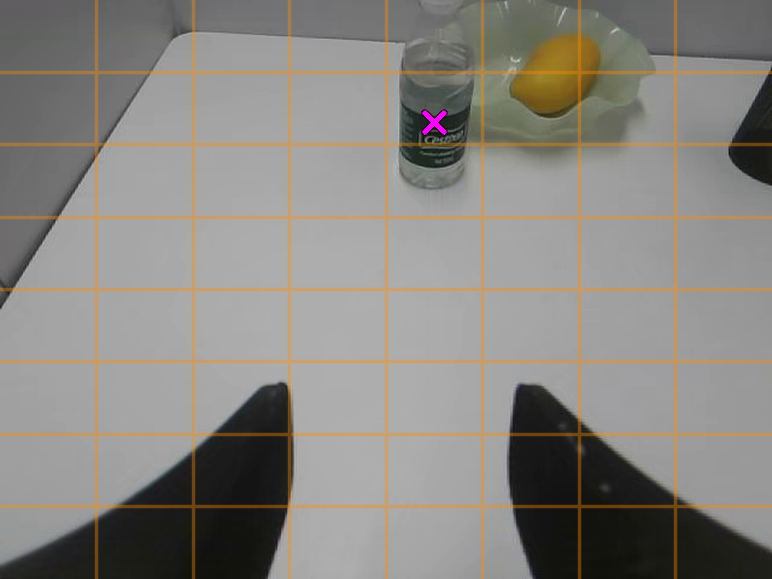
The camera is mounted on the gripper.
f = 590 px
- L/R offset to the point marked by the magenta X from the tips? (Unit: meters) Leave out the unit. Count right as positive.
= +0.034
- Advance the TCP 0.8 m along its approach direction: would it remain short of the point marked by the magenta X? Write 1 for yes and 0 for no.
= 0
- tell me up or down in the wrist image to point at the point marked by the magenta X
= up
